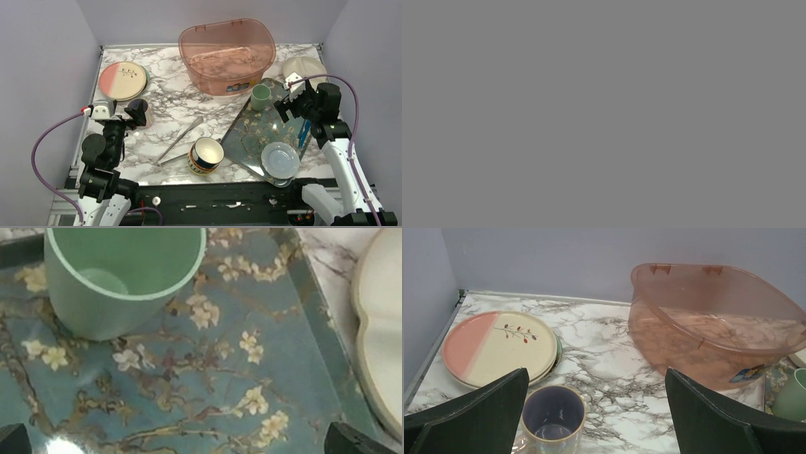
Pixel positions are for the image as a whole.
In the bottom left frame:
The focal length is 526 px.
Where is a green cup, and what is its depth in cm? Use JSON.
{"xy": [123, 244], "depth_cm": 31.5}
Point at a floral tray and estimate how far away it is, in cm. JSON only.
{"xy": [206, 378], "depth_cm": 36.6}
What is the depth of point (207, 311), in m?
0.38
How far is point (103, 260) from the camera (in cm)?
33.6
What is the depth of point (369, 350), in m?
0.39
